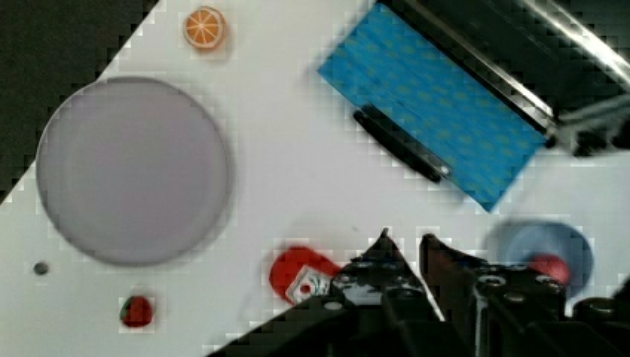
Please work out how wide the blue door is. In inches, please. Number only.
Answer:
4.0
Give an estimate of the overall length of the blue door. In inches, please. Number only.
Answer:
10.3
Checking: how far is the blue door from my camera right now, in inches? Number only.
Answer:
21.9
